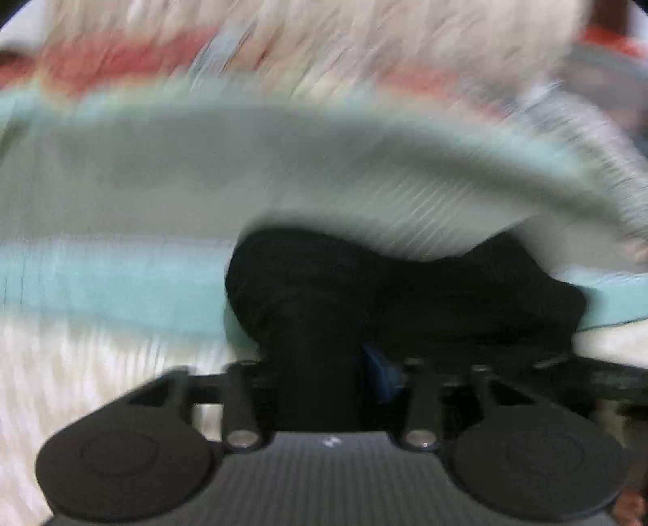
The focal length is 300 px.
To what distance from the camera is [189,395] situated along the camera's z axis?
78mm

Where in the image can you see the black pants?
[405, 291]

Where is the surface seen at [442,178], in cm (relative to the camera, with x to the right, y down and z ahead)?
(13.2, -11.9, 33.1)

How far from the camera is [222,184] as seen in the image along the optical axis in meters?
0.298

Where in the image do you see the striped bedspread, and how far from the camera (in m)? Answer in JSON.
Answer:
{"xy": [162, 182], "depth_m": 0.285}

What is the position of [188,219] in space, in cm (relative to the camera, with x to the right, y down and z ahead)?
(-13.3, -5.5, 25.6)

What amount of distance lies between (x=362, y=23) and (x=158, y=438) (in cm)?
112.2

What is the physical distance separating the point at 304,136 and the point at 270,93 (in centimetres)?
7.6

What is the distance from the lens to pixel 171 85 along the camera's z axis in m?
0.332

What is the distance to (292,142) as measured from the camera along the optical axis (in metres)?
0.308

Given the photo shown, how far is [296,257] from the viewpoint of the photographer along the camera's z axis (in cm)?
15.7

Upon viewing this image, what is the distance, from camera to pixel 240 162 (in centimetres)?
30.5

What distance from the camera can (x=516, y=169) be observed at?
33.9cm

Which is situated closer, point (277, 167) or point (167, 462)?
point (167, 462)

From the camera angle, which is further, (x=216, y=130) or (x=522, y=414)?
(x=216, y=130)

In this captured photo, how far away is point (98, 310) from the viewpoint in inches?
6.65

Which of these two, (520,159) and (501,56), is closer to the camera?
(520,159)

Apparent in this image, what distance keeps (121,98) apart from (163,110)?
116mm

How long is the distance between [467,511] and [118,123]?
18.16 inches
